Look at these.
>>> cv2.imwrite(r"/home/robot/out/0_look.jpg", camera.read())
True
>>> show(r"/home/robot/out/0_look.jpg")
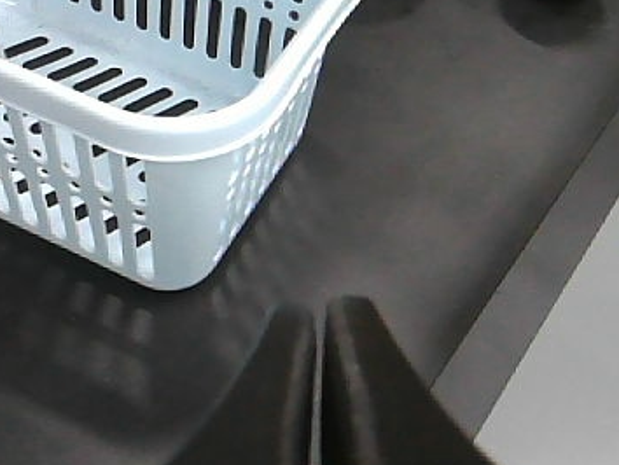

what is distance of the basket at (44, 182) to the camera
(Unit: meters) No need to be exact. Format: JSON {"answer_m": 0.40}
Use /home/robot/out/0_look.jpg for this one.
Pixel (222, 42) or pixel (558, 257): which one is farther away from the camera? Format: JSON {"answer": "pixel (222, 42)"}
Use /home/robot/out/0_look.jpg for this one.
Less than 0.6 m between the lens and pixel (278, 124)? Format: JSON {"answer": true}
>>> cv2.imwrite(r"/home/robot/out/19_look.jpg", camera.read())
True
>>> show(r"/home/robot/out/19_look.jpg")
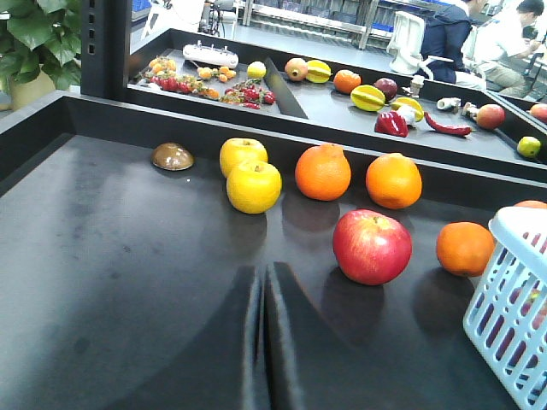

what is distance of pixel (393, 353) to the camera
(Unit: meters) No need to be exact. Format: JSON {"answer_m": 0.46}
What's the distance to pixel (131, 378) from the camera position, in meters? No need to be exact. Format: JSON {"answer_m": 0.37}
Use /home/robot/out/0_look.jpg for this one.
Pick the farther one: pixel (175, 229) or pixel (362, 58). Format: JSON {"answer": "pixel (362, 58)"}
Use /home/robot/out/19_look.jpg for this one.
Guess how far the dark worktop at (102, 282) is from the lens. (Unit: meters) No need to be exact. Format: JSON {"answer_m": 0.46}
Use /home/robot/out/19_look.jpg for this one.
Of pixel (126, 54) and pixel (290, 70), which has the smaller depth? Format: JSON {"answer": "pixel (126, 54)"}
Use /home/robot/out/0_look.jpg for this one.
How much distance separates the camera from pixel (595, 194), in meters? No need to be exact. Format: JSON {"answer_m": 0.43}
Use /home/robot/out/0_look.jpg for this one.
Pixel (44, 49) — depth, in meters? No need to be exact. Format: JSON {"answer_m": 0.54}
